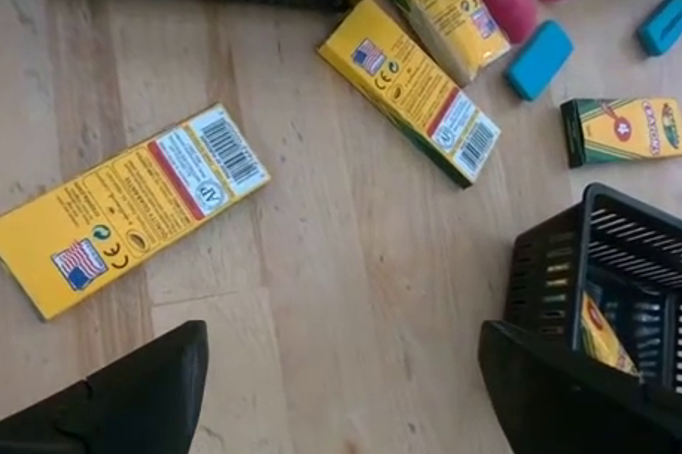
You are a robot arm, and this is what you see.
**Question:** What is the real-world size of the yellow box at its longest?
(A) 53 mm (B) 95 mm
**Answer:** B

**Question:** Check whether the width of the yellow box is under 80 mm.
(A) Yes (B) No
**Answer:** A

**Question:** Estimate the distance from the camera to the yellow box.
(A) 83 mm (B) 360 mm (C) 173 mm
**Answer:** C

